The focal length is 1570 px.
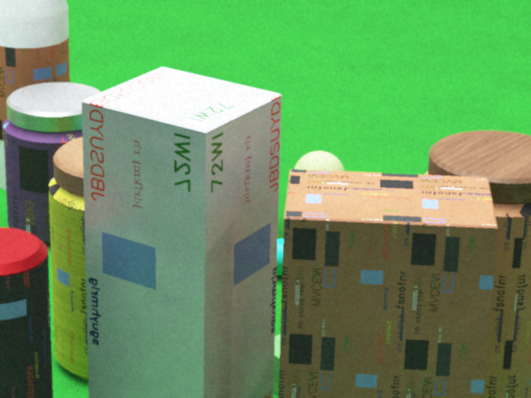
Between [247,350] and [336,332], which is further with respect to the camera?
[247,350]

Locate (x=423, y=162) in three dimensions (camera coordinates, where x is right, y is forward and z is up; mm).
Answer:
(128, 1265, 29)

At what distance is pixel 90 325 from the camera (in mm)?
811

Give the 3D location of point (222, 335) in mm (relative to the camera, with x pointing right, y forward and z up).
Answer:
(-21, 785, -68)

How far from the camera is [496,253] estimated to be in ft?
2.792

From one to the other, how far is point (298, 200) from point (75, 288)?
0.210 metres

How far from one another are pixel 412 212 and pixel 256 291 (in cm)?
11.4

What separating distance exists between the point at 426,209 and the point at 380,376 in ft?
0.275

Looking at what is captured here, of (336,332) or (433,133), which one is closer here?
(336,332)

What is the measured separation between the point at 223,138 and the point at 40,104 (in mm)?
360

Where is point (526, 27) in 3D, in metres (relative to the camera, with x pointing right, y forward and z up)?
(0.271, 1.628, 0.178)

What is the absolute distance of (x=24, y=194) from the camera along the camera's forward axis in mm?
1085

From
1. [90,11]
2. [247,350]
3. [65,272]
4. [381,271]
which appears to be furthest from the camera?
[90,11]

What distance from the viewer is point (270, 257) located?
809 millimetres

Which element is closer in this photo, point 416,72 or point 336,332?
point 336,332

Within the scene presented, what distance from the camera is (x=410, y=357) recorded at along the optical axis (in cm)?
74.3

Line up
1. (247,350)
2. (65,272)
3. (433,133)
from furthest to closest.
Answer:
(433,133)
(65,272)
(247,350)

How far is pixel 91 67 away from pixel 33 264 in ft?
2.376

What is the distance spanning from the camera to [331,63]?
1501mm

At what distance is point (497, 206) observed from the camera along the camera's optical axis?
845 mm

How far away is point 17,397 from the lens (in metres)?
0.785

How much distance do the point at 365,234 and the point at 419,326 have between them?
0.054 metres

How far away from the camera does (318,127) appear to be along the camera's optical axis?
1336 mm
